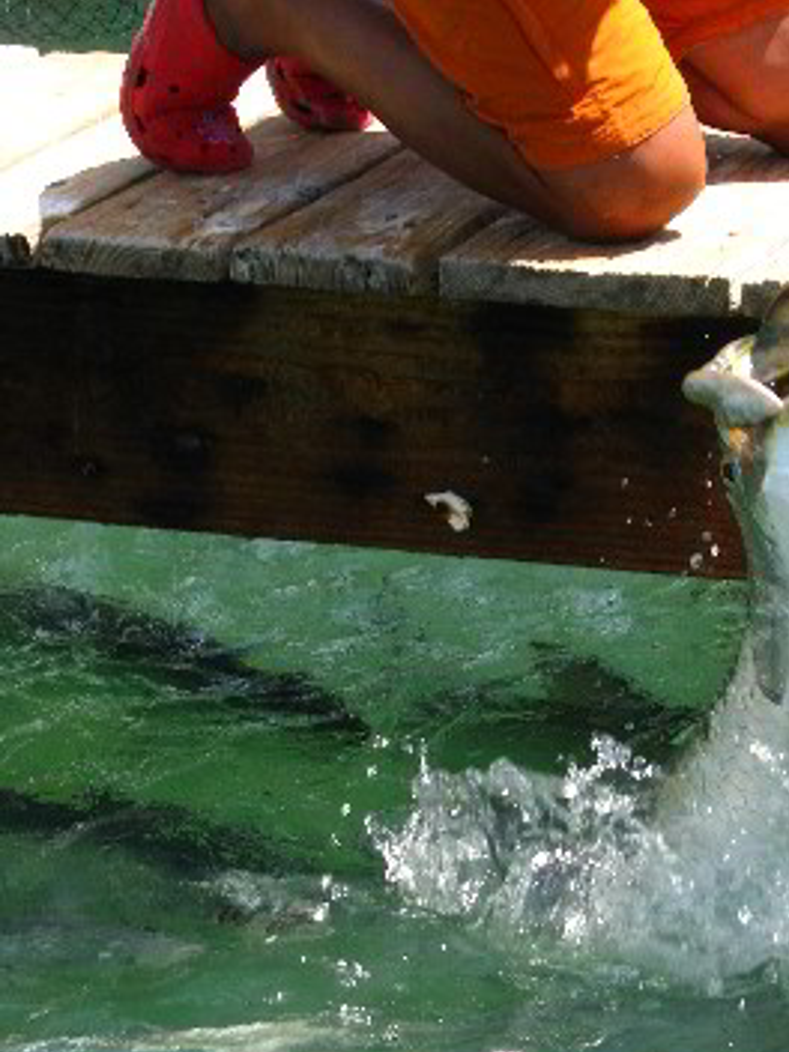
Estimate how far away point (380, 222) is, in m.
7.549
